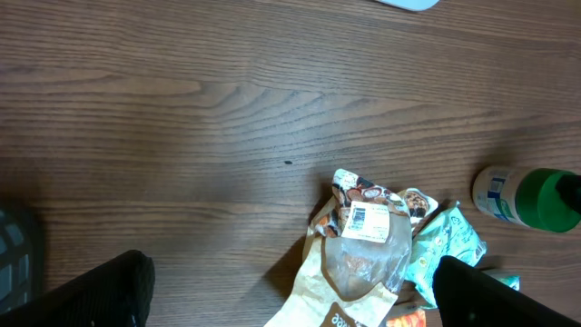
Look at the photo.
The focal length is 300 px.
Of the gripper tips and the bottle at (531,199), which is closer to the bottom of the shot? The gripper tips.
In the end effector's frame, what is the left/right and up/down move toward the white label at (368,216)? 7.6 centimeters right, 10.1 centimeters down.
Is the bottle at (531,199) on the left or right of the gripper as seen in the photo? Right.
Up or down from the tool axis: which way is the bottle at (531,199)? Down.
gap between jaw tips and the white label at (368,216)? 21.0 centimeters.
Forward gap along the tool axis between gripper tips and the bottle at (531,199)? 18.5 centimeters.
